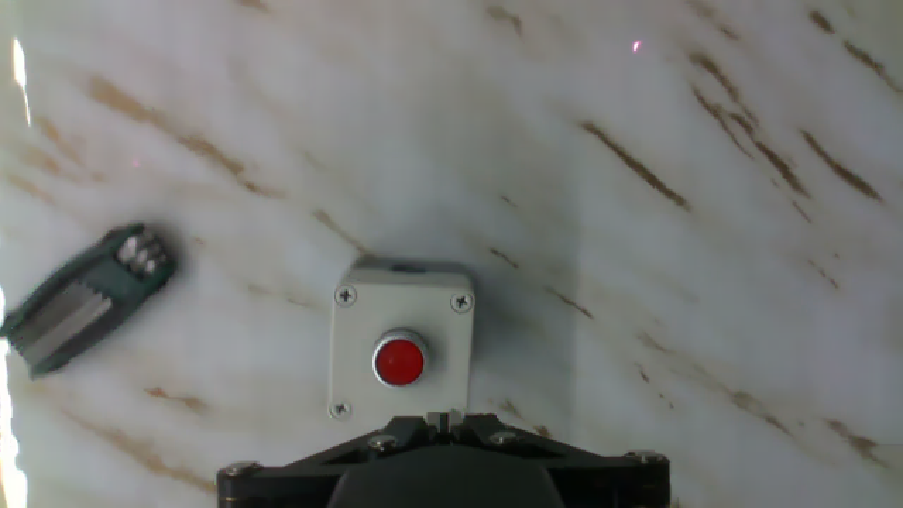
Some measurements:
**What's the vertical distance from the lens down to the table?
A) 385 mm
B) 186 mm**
A)

